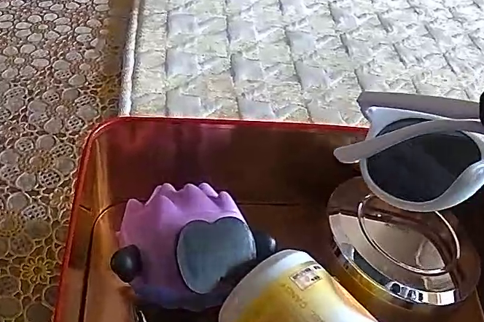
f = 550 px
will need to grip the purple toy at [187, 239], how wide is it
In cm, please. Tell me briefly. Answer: The real-world width of the purple toy at [187, 239] is close to 5.0 cm.
